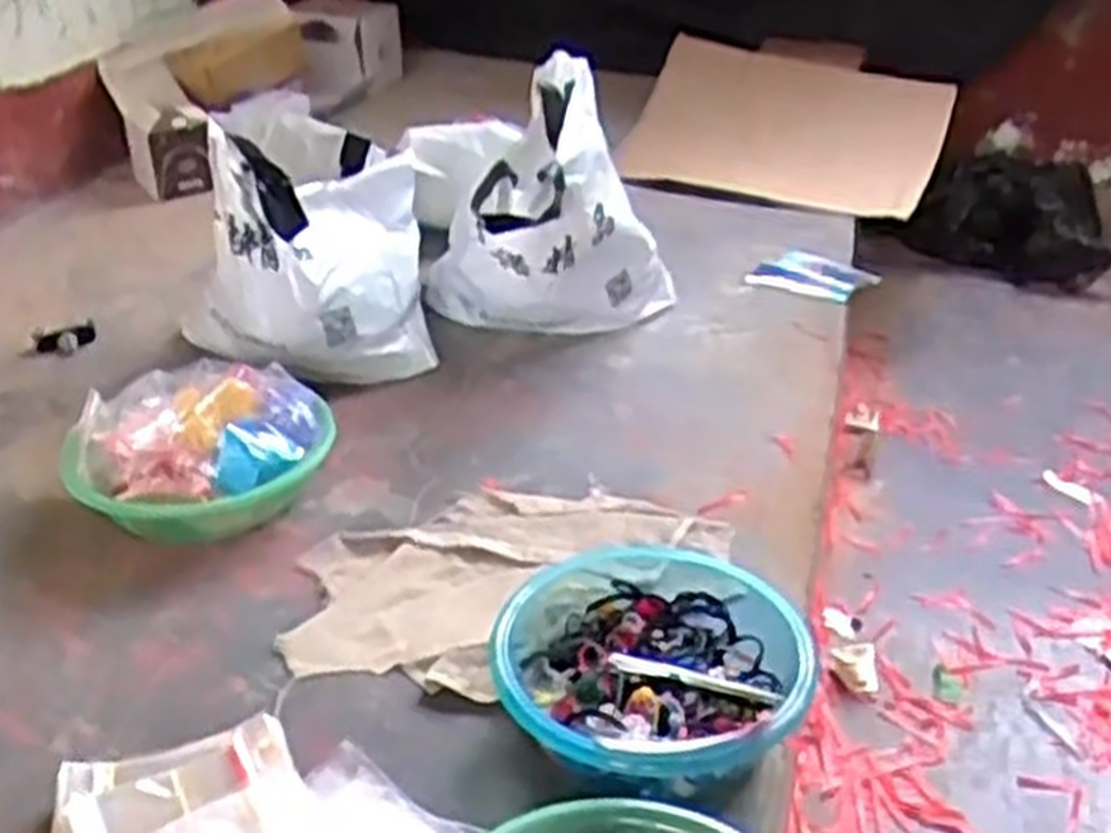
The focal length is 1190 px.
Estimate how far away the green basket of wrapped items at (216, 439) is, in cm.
109.7
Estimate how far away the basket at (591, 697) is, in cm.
87.8
